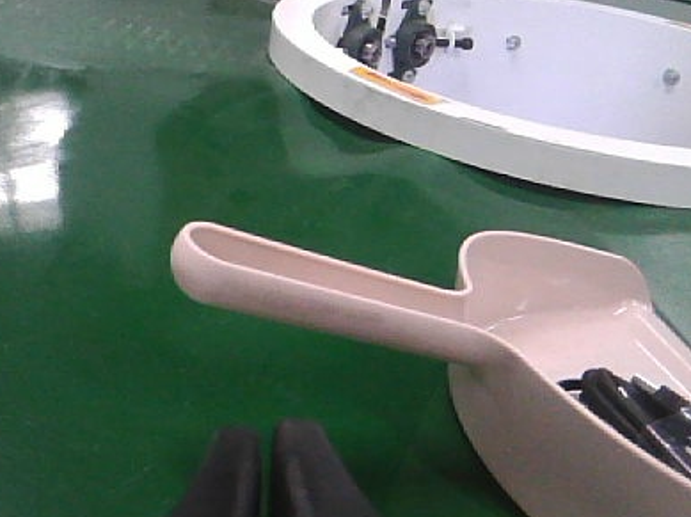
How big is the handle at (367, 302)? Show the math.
True span ≈ 11.6 cm
Opposite edges: (172, 254), (488, 333)
Apparent span = sqrt((488 - 172)^2 + (333 - 254)^2) = 326 px
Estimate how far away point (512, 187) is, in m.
0.62
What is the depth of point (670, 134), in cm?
108.5
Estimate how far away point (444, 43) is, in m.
1.10
